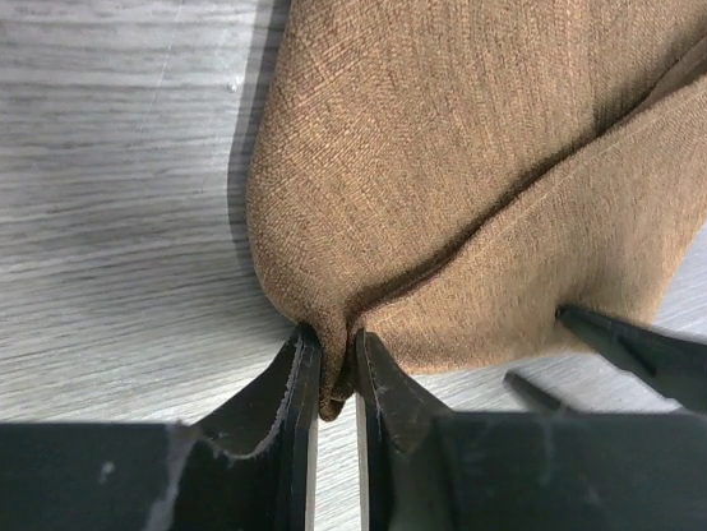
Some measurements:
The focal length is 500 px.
Give me the range from the camera to the spot at pixel 555,176. In m, please. Answer: 0.171
Give me the range from the camera to the spot at pixel 429,190. In m, please. Answer: 0.150
Give me the range from the camera to the spot at pixel 632,492. In m, please. Answer: 0.031
Give me the range from the camera to the spot at pixel 534,264. In m, please. Answer: 0.190
